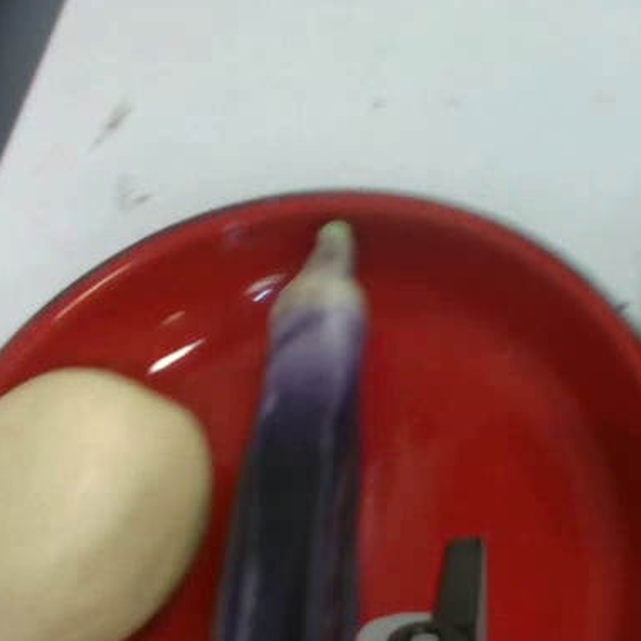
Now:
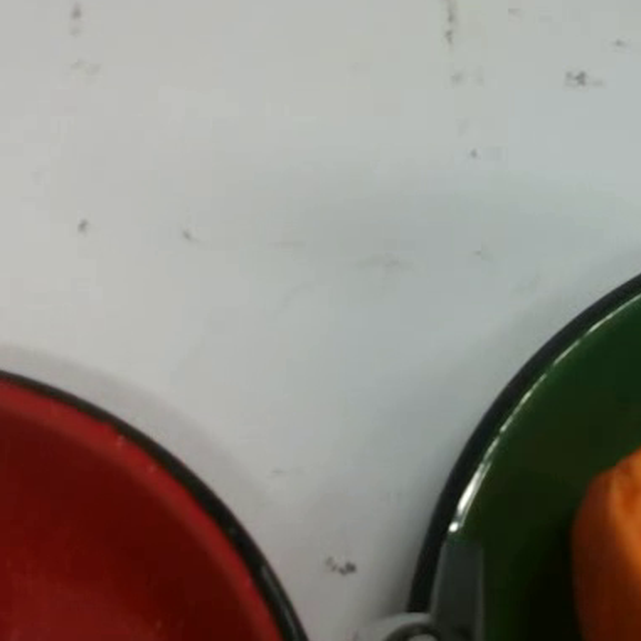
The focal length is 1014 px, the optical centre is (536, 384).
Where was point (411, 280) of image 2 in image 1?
[630, 102]
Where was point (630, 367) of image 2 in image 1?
out of view
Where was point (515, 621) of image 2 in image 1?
out of view
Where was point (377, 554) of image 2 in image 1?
out of view
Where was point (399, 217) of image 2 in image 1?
[613, 59]
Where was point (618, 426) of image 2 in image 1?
out of view
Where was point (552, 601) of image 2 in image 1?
out of view
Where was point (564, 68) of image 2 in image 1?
out of view
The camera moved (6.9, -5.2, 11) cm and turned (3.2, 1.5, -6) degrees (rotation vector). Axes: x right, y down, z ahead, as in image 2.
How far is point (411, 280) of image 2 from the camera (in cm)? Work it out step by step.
Match in image 1: (630, 102)
Lens distortion: small
Without the rotation = (630, 102) rotated by (-3.2, -1.5, 6) degrees = (628, 172)
Parallax in x = 628 - 411 = 217 px
Pixels from centre = 628 - 536 = 92 px
Depth = (focal length * move right - pixels from centre * move ahead) / parallax = (1014 * 6.9 - 92 * 11) / 217 = (6996.6 - 1012) / 217 = 5984.6 / 217 = 27.6 cm
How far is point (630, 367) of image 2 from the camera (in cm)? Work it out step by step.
Match in image 1: out of view, so can't triangulate
Estimated depth: about 23.8 cm
